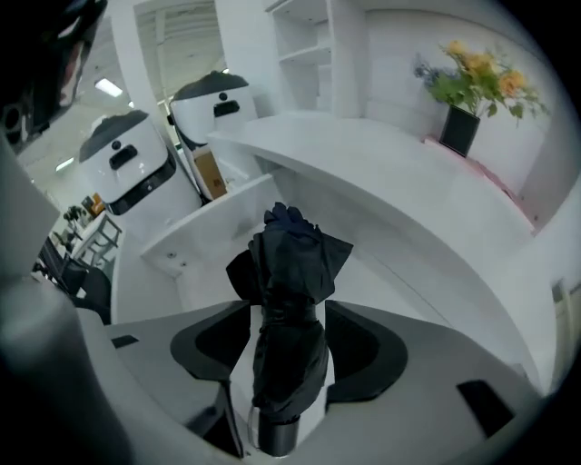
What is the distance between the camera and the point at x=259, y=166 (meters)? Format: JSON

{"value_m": 0.229}

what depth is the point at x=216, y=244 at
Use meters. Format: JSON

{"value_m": 0.225}

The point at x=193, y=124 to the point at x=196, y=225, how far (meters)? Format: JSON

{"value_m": 0.849}

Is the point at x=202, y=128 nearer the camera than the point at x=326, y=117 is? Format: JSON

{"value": false}

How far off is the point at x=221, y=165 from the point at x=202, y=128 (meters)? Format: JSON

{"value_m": 0.502}

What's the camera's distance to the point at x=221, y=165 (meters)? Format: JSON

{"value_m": 0.424}

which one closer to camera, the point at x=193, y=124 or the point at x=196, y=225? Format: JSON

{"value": "point at x=196, y=225"}

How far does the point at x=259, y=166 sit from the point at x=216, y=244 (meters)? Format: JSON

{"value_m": 0.158}

